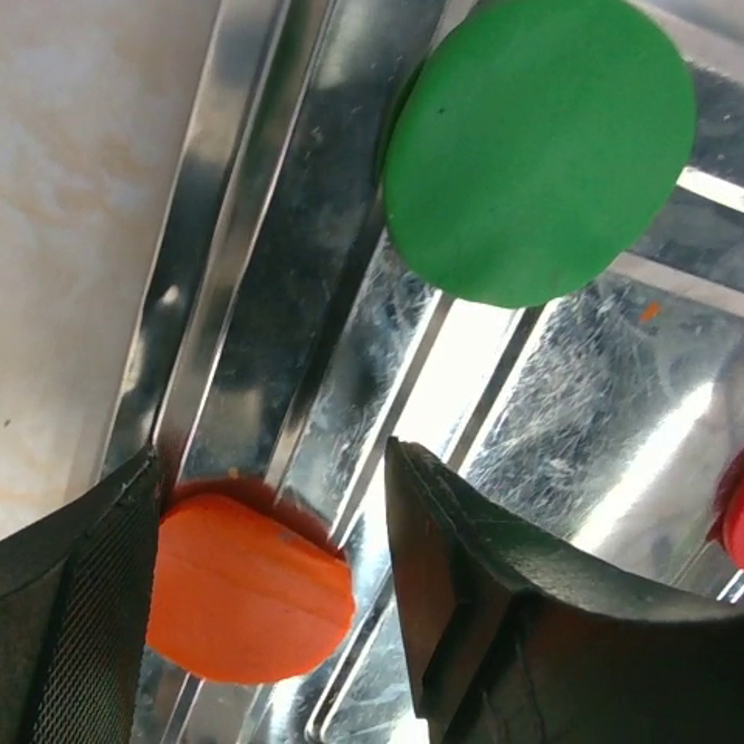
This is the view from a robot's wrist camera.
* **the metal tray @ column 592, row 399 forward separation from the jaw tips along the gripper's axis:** 2.3 cm
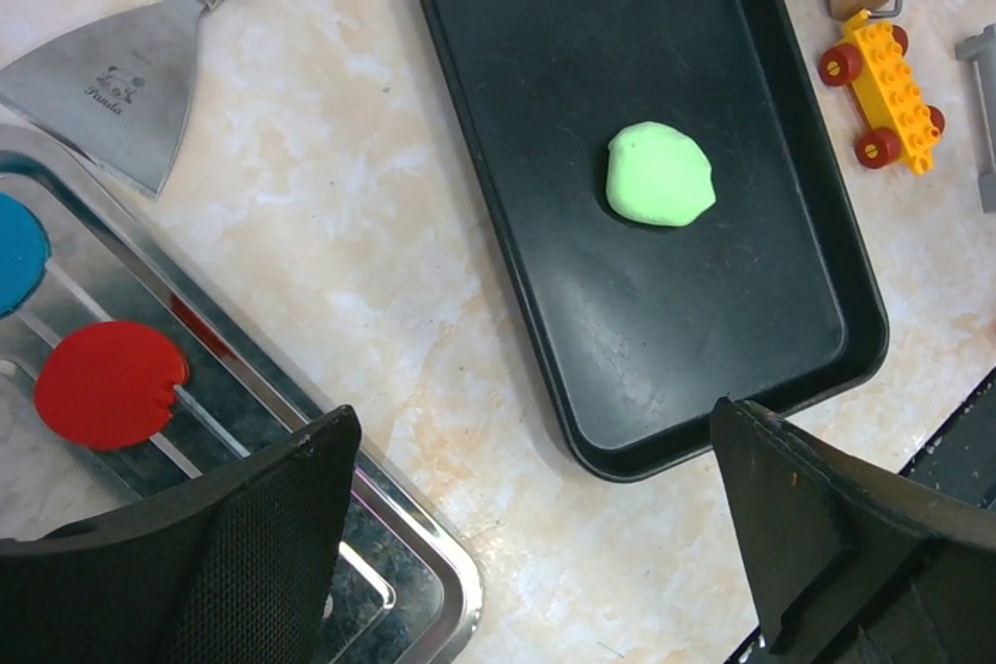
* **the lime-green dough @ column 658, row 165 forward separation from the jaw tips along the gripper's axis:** 23.3 cm
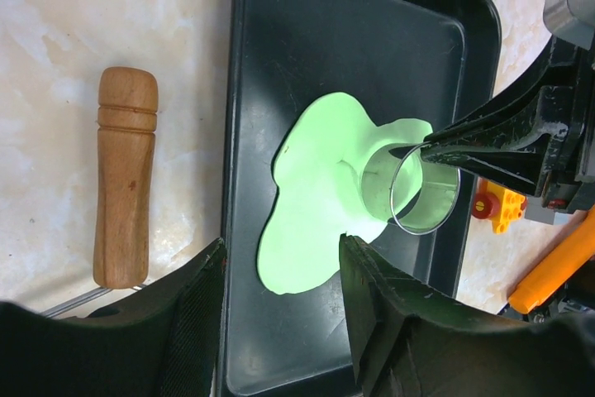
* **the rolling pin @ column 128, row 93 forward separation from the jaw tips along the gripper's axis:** 7.1 cm
